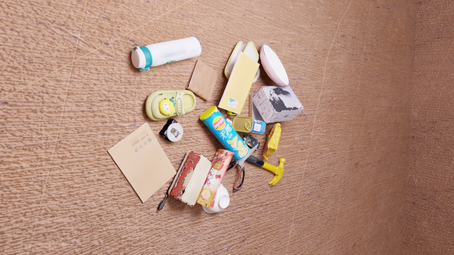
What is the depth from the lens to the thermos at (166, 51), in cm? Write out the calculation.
Edges: (131, 60), (201, 48)
Real span parallel to the image plane ≈ 21.9 cm
Apparent span = √((201 − 131)² + (60 − 48)²) = 71 px
Focal length ≈ 330 px
Distance from the camera = focal length × real span ÷ apparent span = 330 × 21.9 ÷ 71 = 101.8 cm
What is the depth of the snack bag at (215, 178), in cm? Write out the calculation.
Edges: (225, 149), (204, 206)
Real span parallel to the image plane ≈ 21.3 cm
Apparent span = √((225 − 204)² + (206 − 149)²) = 61 px
Distance from the camera = focal length × real span ÷ apparent span = 330 × 21.3 ÷ 61 = 115.2 cm
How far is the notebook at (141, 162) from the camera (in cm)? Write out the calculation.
Edges: (126, 136), (161, 186)
Real span parallel to the image plane ≈ 19.1 cm
Apparent span = √((161 − 126)² + (186 − 136)²) = 61 px
Distance from the camera = focal length × real span ÷ apparent span = 330 × 19.1 ÷ 61 = 103.3 cm
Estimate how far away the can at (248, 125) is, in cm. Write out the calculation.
Edges: (232, 123), (265, 127)
Real span parallel to the image plane ≈ 12.9 cm
Apparent span = √((265 − 232)² + (127 − 123)²) = 33 px
Distance from the camera = focal length × real span ÷ apparent span = 330 × 12.9 ÷ 33 = 129.0 cm
